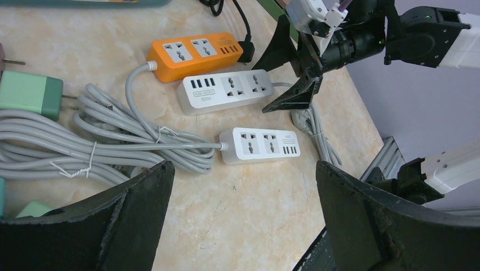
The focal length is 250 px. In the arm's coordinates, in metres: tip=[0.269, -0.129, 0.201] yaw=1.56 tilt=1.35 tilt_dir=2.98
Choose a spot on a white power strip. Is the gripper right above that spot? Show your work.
White power strip: at (209, 92)
Spot straight below the gripper: (155, 206)
Gap right in the picture ≈ 0.041 m
Gap up in the picture ≈ 0.158 m
Picture right, in the arm's axes = (cos(yaw), sin(yaw)) = (cos(1.56), sin(1.56)) = (0.011, 1.000)
Picture up, in the arm's axes = (-sin(yaw), cos(yaw)) = (-1.000, 0.011)
Move = gap right * picture right + gap up * picture up = 0.041 * (0.011, 1.000) + 0.158 * (-1.000, 0.011) = (-0.158, 0.043) m
Target = tip + move = (0.269, -0.129) + (-0.158, 0.043) = (0.111, -0.086) m
Distance to move = sqrt((-0.158)^2 + 0.043^2) = 0.164 m
Lined up (within 0.02 m)? 0.164 >= 0.02, so no
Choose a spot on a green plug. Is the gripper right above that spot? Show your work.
Green plug: at (30, 91)
Spot straight below the gripper: (155, 206)
Gap right in the picture ≈ -0.142 m
Gap up in the picture ≈ 0.088 m
Picture right, in the arm's axes = (cos(yaw), sin(yaw)) = (cos(1.56), sin(1.56)) = (0.011, 1.000)
Picture up, in the arm's axes = (-sin(yaw), cos(yaw)) = (-1.000, 0.011)
Move = gap right * picture right + gap up * picture up = -0.142 * (0.011, 1.000) + 0.088 * (-1.000, 0.011) = (-0.090, -0.141) m
Target = tip + move = (0.269, -0.129) + (-0.090, -0.141) = (0.179, -0.270) m
Distance to move = sqrt((-0.090)^2 + (-0.141)^2) = 0.167 m
Lined up (within 0.02 m)? 0.167 >= 0.02, so no
